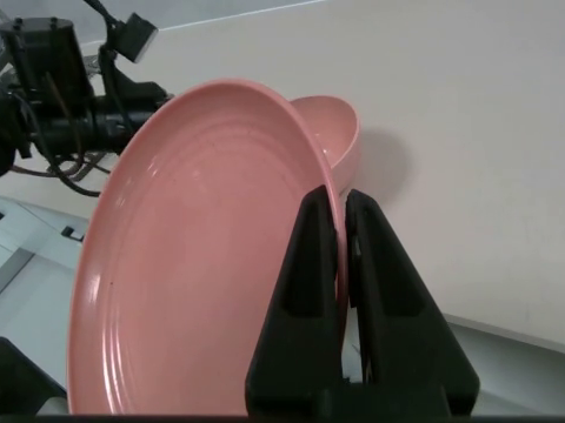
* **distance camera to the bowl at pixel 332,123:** 432 mm
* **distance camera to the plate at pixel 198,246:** 183 mm
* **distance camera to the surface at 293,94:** 587 mm
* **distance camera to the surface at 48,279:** 1917 mm
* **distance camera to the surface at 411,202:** 376 mm
